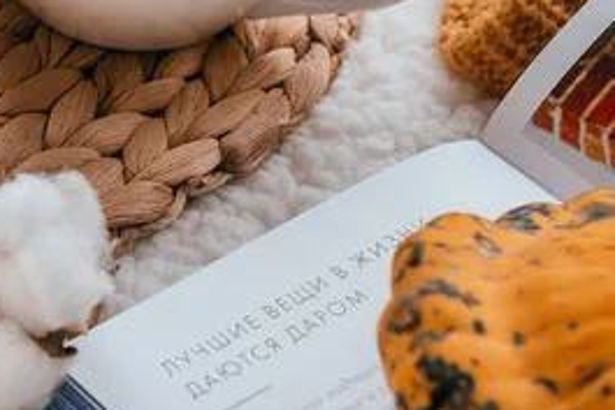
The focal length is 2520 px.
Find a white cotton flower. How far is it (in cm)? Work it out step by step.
Location: (42, 251)
Edges: (31, 174), (56, 330)
Size in pixels = sqrt((56 - 31)^2 + (330 - 174)^2) = 158 px
Physical size ≈ 3.1 cm
Distance from the camera = focal length * physical size / size in pixels = 2520 * 3.1 / 158 = 49.4 cm
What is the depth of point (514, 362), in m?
0.460
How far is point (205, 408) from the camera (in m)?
0.512
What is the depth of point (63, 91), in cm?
57.9
